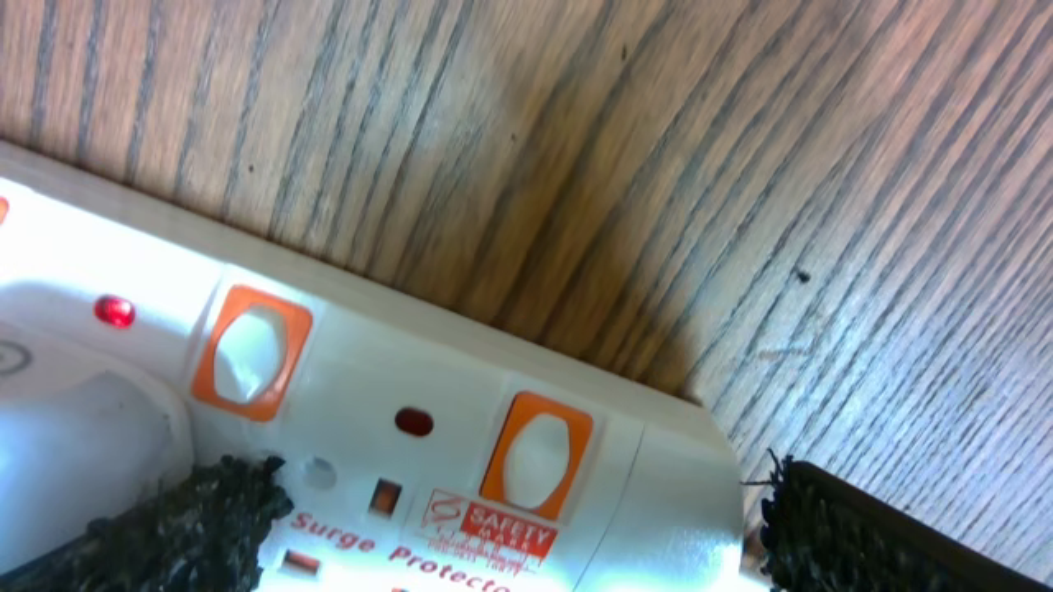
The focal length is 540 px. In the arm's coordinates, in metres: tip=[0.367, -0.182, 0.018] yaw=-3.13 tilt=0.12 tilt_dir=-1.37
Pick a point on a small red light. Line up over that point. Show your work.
Small red light: at (115, 311)
Spot straight below the gripper: (521, 486)
Gap right in the image ≈ -0.068 m
Gap up in the image ≈ 0.032 m
Image right, in the arm's axes = (cos(yaw), sin(yaw)) = (cos(-3.13), sin(-3.13)) = (-1.000, -0.012)
Image up, in the arm's axes = (-sin(yaw), cos(yaw)) = (0.012, -1.000)
Move = gap right * image right + gap up * image up = -0.068 * (-1.000, -0.012) + 0.032 * (0.012, -1.000) = (0.068, -0.031) m
Target = tip + move = (0.367, -0.182) + (0.068, -0.031) = (0.435, -0.213) m
Distance to move = sqrt(0.068^2 + (-0.031)^2) = 0.075 m
Lined up to begin with (within 0.02 m)? 0.075 >= 0.02, so no
